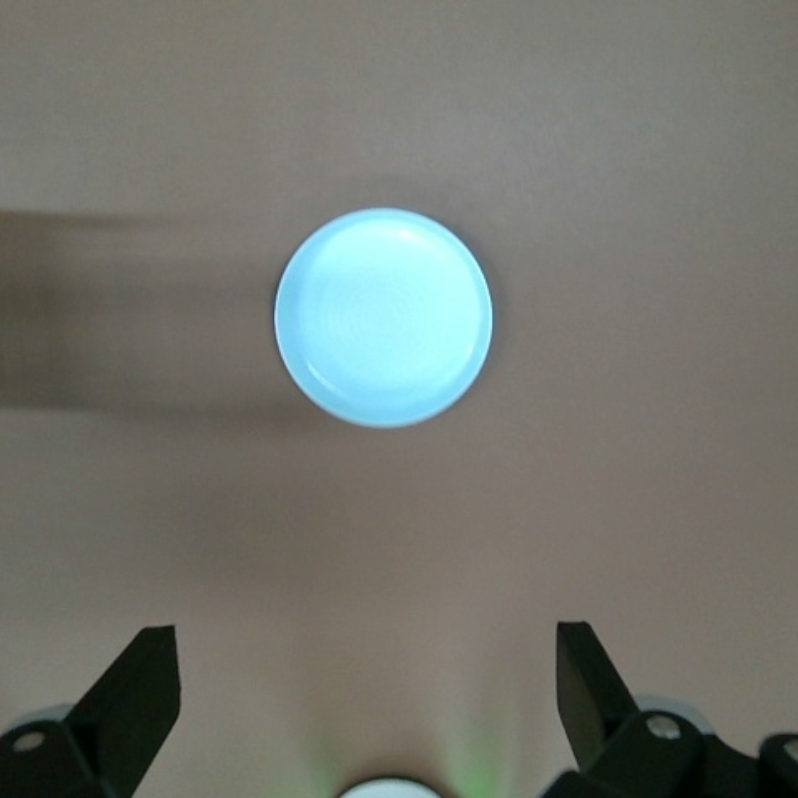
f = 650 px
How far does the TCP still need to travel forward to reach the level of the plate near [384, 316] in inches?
15.9
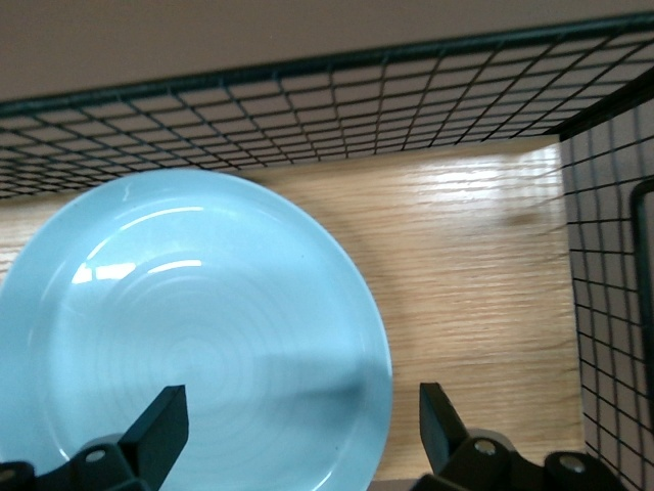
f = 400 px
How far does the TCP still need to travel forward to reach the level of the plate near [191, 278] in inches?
1.1
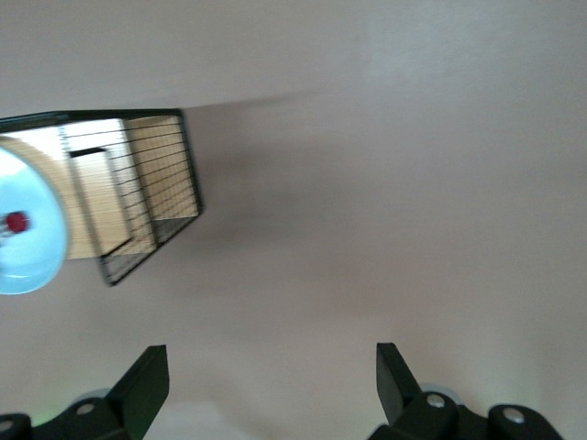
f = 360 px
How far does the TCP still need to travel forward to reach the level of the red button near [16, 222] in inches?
10.0
